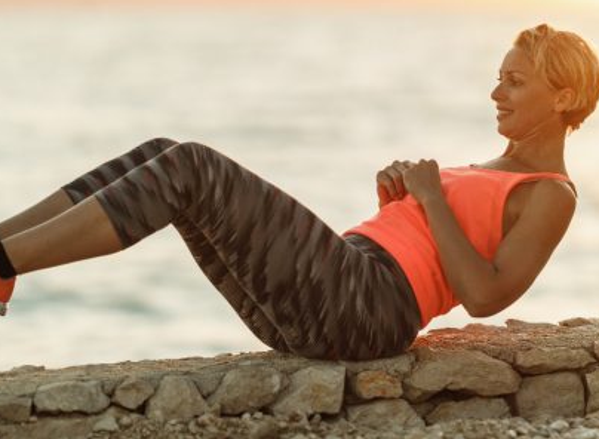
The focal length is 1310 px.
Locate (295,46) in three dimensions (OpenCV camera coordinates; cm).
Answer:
(-18, -859, 6511)

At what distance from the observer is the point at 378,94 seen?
36804 mm

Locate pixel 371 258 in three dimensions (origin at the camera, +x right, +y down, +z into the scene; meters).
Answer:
(0.26, 0.14, 4.71)

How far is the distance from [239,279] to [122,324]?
7.17m

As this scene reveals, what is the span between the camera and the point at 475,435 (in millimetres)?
4464

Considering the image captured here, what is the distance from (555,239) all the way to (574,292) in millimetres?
7946

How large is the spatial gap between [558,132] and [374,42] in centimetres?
6505

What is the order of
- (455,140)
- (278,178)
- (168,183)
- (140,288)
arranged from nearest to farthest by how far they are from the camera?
(168,183)
(140,288)
(278,178)
(455,140)

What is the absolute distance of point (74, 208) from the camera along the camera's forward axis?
424 cm

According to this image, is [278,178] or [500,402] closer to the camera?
[500,402]

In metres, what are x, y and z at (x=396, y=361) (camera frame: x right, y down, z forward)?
(0.36, 0.52, 4.84)

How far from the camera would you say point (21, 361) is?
10357 mm

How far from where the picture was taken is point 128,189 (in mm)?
4262

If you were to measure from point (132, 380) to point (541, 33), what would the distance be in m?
1.96

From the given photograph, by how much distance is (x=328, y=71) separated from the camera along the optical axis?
46.8 m

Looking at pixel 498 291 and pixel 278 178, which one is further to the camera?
pixel 278 178

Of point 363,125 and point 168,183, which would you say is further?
point 363,125

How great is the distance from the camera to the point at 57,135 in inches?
1066

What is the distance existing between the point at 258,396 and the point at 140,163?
3.08 ft

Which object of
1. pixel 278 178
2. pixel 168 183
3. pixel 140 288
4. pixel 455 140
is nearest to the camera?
pixel 168 183

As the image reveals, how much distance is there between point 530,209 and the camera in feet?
15.4

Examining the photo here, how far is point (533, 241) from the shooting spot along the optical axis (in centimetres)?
464

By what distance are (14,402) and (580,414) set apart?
2087mm
